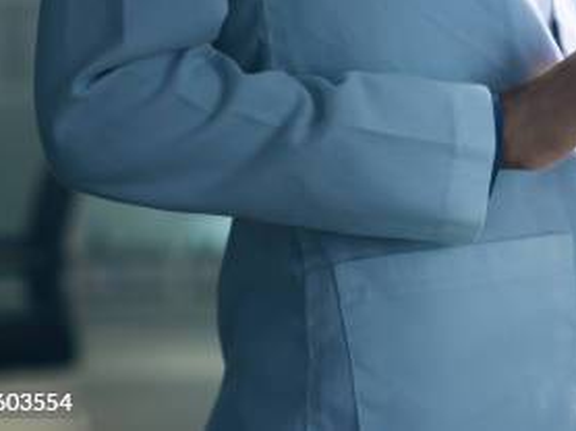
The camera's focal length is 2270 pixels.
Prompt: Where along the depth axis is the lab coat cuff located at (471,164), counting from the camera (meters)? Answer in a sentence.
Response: The depth is 1.35 meters.

